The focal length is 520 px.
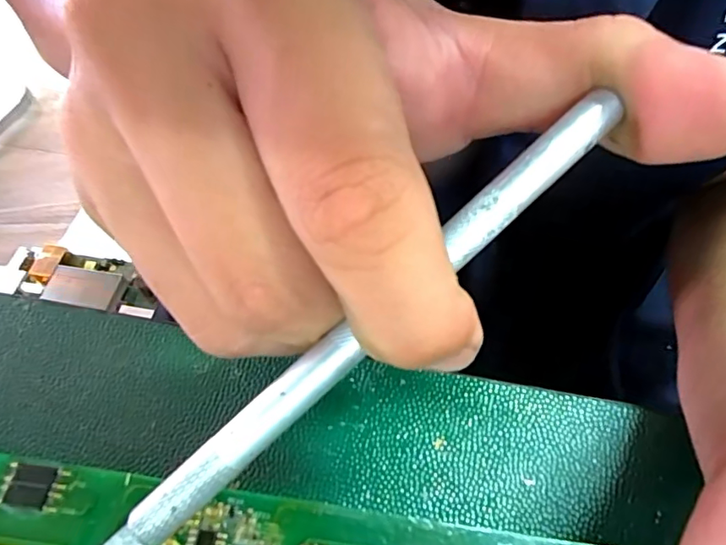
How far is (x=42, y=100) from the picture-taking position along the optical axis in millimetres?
1446

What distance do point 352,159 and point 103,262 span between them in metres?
0.936

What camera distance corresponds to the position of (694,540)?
3.39 inches

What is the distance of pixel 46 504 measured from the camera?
9.7cm

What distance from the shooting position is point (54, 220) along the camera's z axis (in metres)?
1.240

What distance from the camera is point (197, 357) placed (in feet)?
0.557

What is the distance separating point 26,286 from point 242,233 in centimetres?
93.8

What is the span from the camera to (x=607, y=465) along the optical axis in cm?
14.6

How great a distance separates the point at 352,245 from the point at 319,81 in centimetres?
2.3

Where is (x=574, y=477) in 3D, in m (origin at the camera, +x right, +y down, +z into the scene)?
(0.062, 0.060, 0.146)

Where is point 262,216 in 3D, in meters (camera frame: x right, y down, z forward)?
(-0.015, -0.008, 0.081)

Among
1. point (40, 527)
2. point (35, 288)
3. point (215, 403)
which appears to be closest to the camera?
point (40, 527)

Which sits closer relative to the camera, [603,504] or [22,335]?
[603,504]

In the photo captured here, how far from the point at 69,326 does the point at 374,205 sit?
14.9 centimetres

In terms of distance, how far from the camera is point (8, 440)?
15.8 centimetres

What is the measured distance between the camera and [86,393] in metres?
0.165

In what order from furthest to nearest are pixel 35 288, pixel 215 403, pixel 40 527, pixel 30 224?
pixel 30 224 → pixel 35 288 → pixel 215 403 → pixel 40 527

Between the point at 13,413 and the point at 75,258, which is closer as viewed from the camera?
the point at 13,413

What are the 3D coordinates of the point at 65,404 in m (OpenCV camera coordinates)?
(-0.092, 0.041, 0.163)

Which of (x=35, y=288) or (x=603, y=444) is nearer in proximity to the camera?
(x=603, y=444)

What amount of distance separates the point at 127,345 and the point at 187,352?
2.1 cm

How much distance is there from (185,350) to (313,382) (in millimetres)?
95

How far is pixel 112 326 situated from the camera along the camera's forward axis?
177mm
